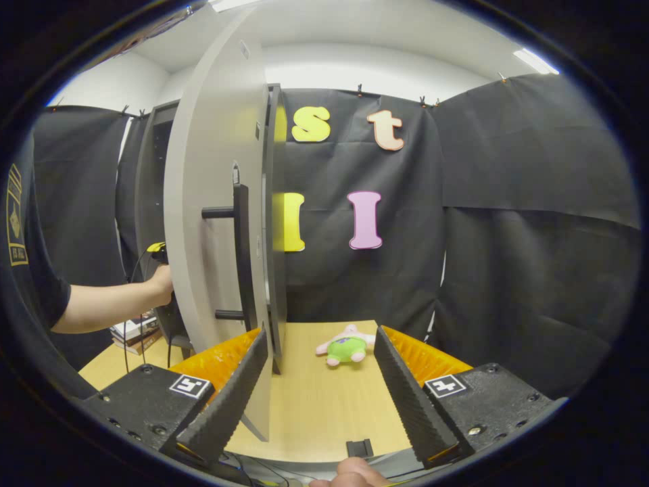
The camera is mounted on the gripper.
Find the depth of the wooden table located at [323, 406]. Tell me briefly.
Answer: Roughly 41.3 centimeters from the viewpoint.
Measure the surface at [483, 337] to the wooden table located at [323, 406], straight line. Tell me briefly.
Answer: About 86.1 centimeters apart.
Is the surface at [147, 339] farther from the camera than the surface at [483, 337], or is it the other way around? Answer in a sentence.
Answer: The surface at [483, 337], it's more distant.
What's the camera's distance to the surface at [414, 107]? Answer in a sentence.
Answer: It's 104.8 centimeters away.
